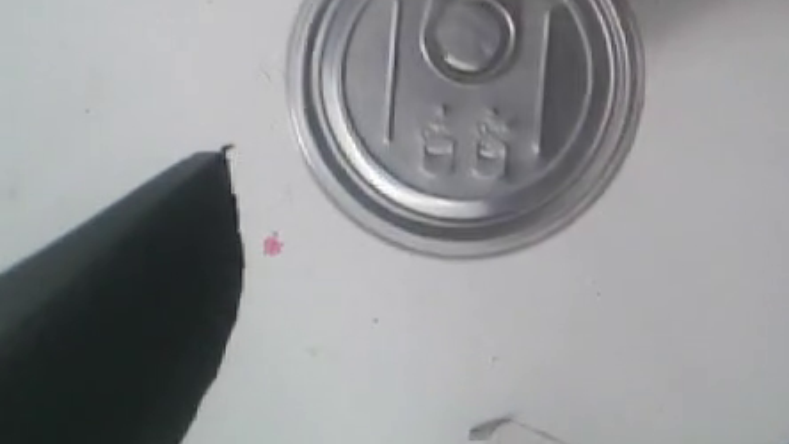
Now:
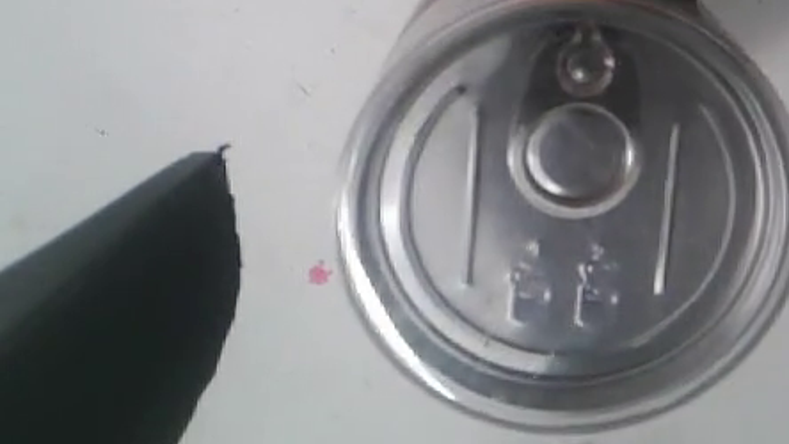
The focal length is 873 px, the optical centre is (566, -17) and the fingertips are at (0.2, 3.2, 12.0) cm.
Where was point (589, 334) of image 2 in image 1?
[482, 183]
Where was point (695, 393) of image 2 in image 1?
[564, 229]
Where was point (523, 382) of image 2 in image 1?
[432, 223]
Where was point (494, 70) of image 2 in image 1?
out of view
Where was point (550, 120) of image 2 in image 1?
[452, 8]
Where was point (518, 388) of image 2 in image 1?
[428, 227]
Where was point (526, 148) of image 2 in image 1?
[434, 30]
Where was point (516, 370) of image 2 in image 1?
[427, 213]
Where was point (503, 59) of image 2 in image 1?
out of view
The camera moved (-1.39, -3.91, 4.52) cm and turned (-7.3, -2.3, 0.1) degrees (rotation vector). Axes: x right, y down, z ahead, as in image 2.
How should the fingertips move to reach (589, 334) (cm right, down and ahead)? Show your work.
In image 1: (482, 183)
Lens distortion: small
With the camera's turn undone = (482, 183) rotated by (7.3, 2.3, -0.1) degrees = (519, 68)
Shift in y = 68 - 334 = -266 px
Pixels from centre = 68 - (-17) = 85 px
Depth = (focal length * move down - pixels from centre * move ahead) / shift = (873 * (-3.91) - 85 * 4.52) / (-266) = (-3413.43 - 384.2) / (-266) = -3797.63 / (-266) = 14.3 cm
Right of the camera = (x - centre x) * depth / focal length = (589 - 566) * 14.3 / 873 = 0.4 cm
Down from the camera = (y - centre y) * depth / focal length = (334 - (-17)) * 14.3 / 873 = 5.7 cm
From the fingertips = (right, down, depth) - fingertips = (0.4, 5.7, 14.3) - (0.2, 3.2, 12.0) = (0.2, 2.5, 2.3) cm
Between the fingers? no
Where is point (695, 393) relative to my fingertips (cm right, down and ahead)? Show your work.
In image 1: (564, 229)
Lens distortion: small
With the camera's turn undone = (564, 229) rotated by (7.3, 2.3, -0.1) degrees = (599, 113)
Shift in y = 113 - 393 = -280 px
Pixels from centre = 113 - (-17) = 130 px
Depth = (focal length * move down - pixels from centre * move ahead) / shift = (873 * (-3.91) - 130 * 4.52) / (-280) = (-3413.43 - 587.6) / (-280) = -4001.03 / (-280) = 14.3 cm
Right of the camera = (x - centre x) * depth / focal length = (695 - 566) * 14.3 / 873 = 2.1 cm
Down from the camera = (y - centre y) * depth / focal length = (393 - (-17)) * 14.3 / 873 = 6.7 cm
From the fingertips = (right, down, depth) - fingertips = (2.1, 6.7, 14.3) - (0.2, 3.2, 12.0) = (1.9, 3.5, 2.3) cm
Between the fingers? no
